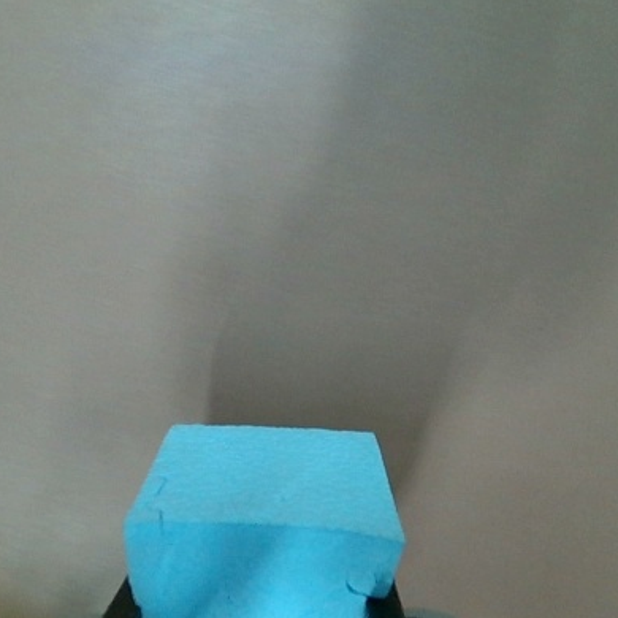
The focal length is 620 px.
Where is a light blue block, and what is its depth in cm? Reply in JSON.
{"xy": [265, 530], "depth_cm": 12.5}
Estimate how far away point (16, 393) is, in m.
0.197
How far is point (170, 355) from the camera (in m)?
0.199
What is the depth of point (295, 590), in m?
0.126
